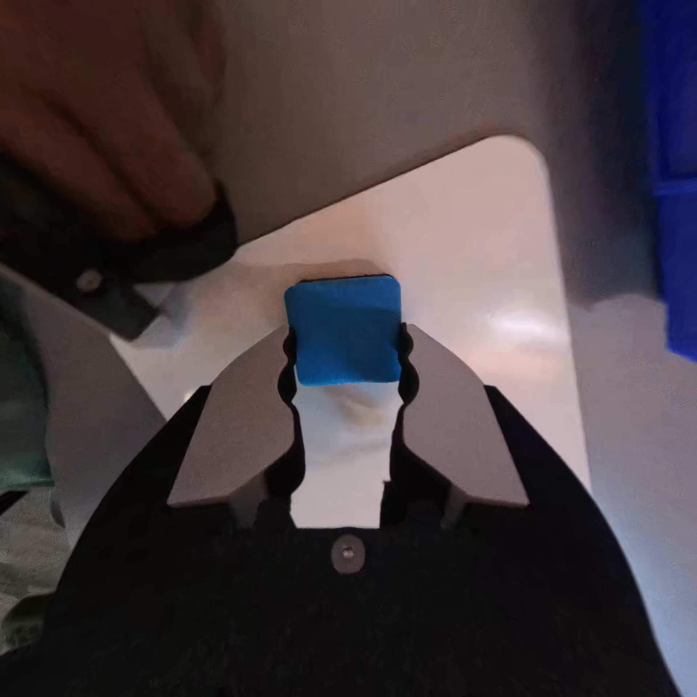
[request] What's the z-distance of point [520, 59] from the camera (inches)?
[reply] ~4.4 inches
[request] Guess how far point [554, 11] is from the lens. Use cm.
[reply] ~10.5 centimeters
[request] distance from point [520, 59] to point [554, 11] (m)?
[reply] ~0.016 meters
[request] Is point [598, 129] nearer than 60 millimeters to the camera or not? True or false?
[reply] False
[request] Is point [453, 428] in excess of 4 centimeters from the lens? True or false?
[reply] True
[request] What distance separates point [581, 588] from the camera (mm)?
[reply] ~49 millimeters
